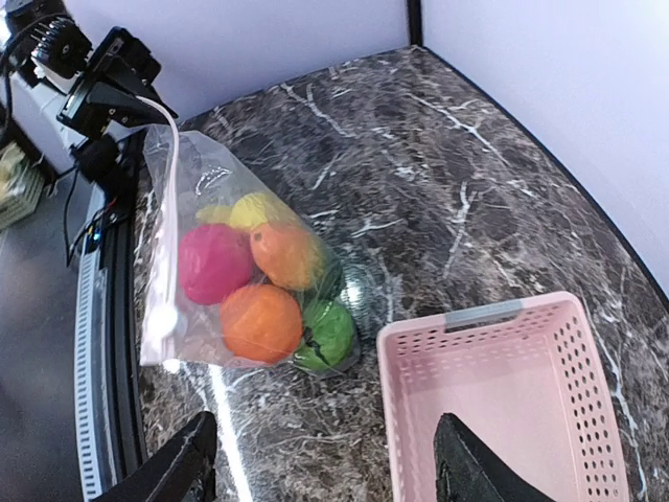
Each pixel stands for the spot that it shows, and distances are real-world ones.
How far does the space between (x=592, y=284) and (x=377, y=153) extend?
38.2 cm

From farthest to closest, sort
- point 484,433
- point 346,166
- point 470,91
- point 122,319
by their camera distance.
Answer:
1. point 470,91
2. point 346,166
3. point 122,319
4. point 484,433

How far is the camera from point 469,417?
328 millimetres

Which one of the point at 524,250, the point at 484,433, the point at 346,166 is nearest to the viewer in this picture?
the point at 484,433

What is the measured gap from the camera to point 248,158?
24.35 inches

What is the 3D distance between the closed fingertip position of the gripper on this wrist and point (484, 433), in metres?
0.31

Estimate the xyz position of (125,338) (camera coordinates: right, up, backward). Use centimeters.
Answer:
(-29.0, -12.6, -45.8)

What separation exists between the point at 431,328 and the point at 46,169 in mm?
953

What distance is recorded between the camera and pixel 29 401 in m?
0.42

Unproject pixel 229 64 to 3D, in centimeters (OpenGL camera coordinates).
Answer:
(-21.8, 42.8, -72.4)

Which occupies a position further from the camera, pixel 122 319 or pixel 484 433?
pixel 122 319

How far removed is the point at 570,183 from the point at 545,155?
2.68 inches

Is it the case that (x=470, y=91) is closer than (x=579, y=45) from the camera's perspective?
No

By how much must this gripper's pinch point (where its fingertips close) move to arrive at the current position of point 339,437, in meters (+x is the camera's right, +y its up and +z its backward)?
(0.015, -0.146, -0.253)

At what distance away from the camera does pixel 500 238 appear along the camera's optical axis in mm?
440

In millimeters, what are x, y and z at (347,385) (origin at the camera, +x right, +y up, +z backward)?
(25, -147, -377)

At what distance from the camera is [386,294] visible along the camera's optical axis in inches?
16.89

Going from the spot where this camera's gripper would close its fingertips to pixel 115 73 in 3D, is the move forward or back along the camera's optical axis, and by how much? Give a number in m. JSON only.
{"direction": "forward", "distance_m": 0.145}

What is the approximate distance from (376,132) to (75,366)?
630 mm

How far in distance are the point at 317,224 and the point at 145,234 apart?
0.993ft

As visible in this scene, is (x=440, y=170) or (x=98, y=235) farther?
(x=98, y=235)

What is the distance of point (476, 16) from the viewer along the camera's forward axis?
1.812 ft

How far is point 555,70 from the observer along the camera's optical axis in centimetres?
43.5

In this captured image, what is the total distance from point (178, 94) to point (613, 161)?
0.87 meters

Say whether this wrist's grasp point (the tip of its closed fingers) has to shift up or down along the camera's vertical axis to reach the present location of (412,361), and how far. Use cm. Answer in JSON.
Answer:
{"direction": "down", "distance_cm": 6.9}

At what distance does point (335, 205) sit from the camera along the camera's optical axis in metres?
0.52

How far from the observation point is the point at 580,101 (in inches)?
16.29
